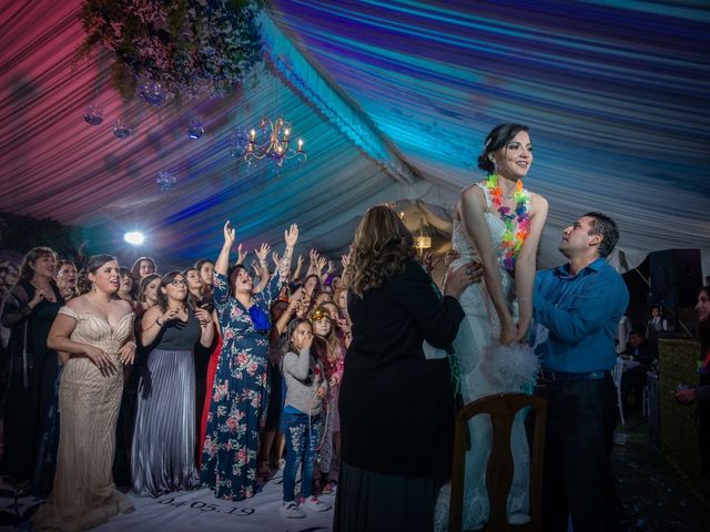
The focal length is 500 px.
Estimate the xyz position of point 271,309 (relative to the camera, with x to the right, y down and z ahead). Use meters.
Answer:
(-0.79, 0.41, 4.71)

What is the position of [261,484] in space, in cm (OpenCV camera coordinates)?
(-72, 169, 385)

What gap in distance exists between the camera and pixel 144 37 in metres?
3.36

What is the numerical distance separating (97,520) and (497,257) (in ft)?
9.14

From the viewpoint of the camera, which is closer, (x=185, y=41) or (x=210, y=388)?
(x=185, y=41)

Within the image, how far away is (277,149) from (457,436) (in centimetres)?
381

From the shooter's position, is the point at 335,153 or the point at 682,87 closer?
the point at 682,87

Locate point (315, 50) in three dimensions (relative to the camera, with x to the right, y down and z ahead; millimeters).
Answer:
(-354, -1942, 4488)

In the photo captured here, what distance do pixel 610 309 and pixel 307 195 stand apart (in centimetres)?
622

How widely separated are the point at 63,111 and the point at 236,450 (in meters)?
3.39

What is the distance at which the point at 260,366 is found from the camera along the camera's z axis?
3744 mm

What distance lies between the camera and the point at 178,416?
3.75 m

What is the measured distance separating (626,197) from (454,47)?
270 cm

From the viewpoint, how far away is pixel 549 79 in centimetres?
305

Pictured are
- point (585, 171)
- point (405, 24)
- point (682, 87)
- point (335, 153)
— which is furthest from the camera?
point (335, 153)

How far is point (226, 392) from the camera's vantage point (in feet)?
12.1

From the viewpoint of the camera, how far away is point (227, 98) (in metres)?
5.06

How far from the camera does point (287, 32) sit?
4348 millimetres

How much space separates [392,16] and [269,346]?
8.57 ft

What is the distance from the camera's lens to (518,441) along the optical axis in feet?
6.57

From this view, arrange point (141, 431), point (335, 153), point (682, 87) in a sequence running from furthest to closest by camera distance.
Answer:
point (335, 153) > point (141, 431) > point (682, 87)

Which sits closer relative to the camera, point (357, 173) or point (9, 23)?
point (9, 23)

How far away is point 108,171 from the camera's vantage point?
5.67 metres
